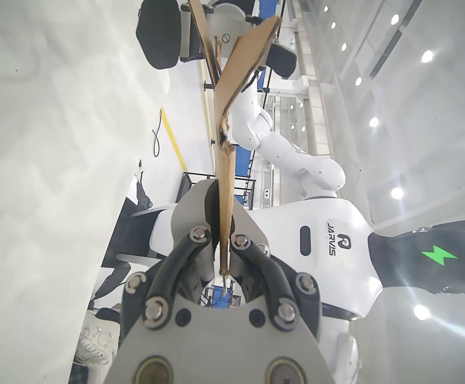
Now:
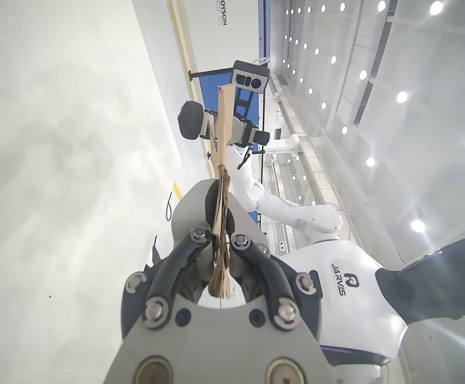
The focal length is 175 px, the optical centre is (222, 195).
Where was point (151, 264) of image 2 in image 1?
[135, 201]
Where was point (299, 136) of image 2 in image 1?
[309, 79]
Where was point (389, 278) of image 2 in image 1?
[378, 243]
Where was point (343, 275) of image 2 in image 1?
[337, 236]
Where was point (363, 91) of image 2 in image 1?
[389, 39]
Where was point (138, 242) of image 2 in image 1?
[114, 177]
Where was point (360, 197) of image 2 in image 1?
[352, 157]
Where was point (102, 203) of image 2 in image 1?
[57, 122]
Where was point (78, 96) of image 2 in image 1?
out of view
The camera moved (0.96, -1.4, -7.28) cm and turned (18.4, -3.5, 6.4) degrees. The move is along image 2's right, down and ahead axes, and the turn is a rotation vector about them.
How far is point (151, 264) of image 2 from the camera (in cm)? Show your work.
Same point in image 1: (135, 201)
Lens distortion: small
Corrected for the turn = (135, 201) rotated by (-18.4, 3.5, -6.4) degrees = (147, 269)
Disparity in y = 269 - 264 = 5 px, too small to triangulate
Estimated depth ≈ 90.7 cm
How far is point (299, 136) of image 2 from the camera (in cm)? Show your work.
Same point in image 1: (309, 79)
Lens distortion: small
Corrected for the turn = (309, 79) rotated by (-18.4, 3.5, -6.4) degrees = (300, 138)
Disparity in y = 138 - 136 = 2 px, too small to triangulate
Estimated depth ≈ 635.4 cm
